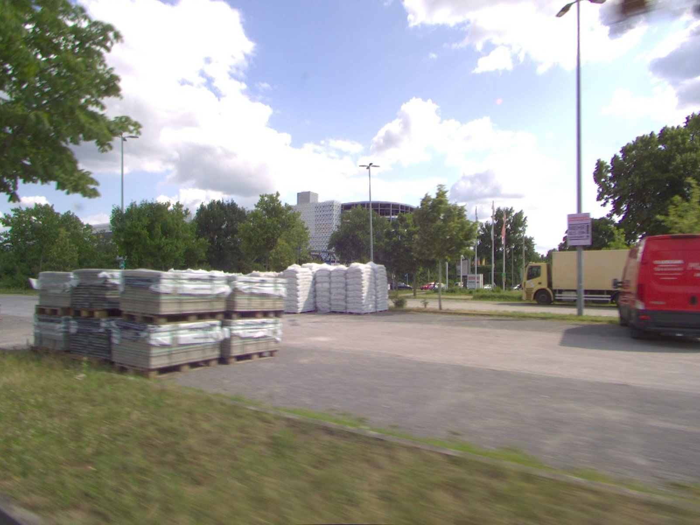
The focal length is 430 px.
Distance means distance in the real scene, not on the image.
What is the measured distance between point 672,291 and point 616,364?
11.7 ft

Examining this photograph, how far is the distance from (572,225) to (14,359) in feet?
58.4

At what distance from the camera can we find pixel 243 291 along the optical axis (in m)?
7.18

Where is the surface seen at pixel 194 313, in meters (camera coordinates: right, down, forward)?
(-2.27, 0.71, 6.23)

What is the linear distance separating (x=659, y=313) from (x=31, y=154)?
44.1 ft

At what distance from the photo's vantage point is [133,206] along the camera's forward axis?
32612 mm

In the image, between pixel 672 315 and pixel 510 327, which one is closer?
pixel 672 315

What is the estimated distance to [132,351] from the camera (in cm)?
584

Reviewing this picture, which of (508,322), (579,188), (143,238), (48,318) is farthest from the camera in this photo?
(143,238)

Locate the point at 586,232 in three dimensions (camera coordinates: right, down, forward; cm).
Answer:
(919, -112, 1691)

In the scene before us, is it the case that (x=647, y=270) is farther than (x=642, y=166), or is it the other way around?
(x=642, y=166)

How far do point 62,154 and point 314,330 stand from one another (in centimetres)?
834

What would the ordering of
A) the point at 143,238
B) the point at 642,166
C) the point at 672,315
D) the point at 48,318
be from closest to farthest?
the point at 48,318 → the point at 672,315 → the point at 143,238 → the point at 642,166

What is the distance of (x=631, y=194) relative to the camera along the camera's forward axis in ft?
178

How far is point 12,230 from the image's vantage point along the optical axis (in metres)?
50.7

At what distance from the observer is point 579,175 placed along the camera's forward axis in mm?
17217

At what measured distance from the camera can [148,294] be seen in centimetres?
588

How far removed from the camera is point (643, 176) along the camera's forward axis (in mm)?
49422

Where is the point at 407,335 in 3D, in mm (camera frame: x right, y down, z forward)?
(1618, 1973, 12057)

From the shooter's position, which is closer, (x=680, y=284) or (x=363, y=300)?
(x=680, y=284)

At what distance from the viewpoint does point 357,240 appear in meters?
67.2

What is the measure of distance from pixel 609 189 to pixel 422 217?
140 feet

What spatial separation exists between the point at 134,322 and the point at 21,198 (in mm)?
3957
